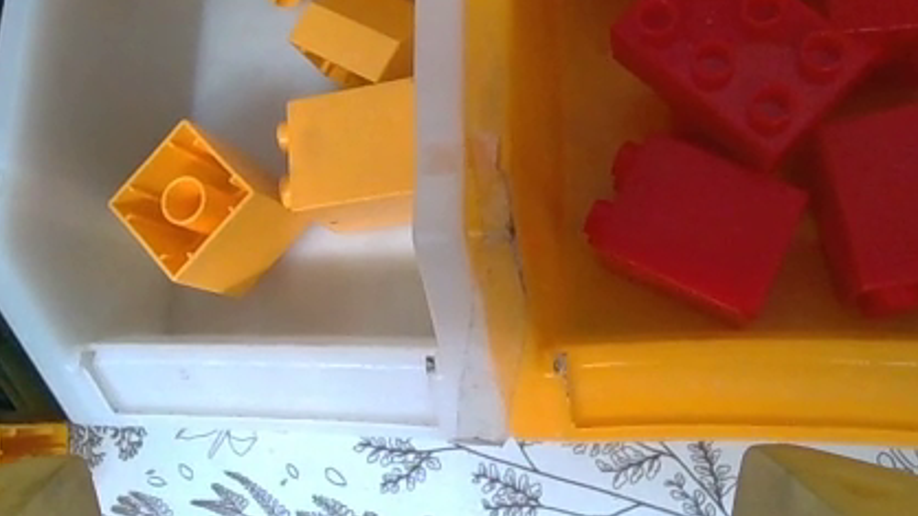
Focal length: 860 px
Horizontal direction for moving the red lego at [914, 218] to the white bin at [132, 31]? (left/right)
Options: right | left
-> left
To get the white bin at [132, 31] onto the red lego at [914, 218], is the required image direction down or up?
Options: down | up
-> down
